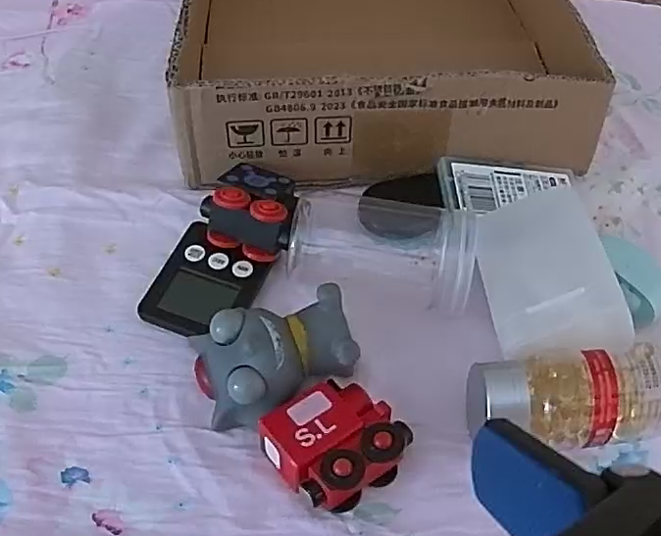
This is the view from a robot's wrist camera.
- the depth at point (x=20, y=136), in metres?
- Roughly 0.443 metres.
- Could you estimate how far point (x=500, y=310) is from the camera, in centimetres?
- Estimated at 33.9 centimetres.
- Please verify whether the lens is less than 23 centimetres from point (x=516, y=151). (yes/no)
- no
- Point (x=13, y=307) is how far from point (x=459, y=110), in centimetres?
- Around 26.3 centimetres, point to point.
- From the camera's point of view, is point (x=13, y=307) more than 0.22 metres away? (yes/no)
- yes
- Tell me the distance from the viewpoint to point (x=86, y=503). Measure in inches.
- Approximately 11.7 inches.
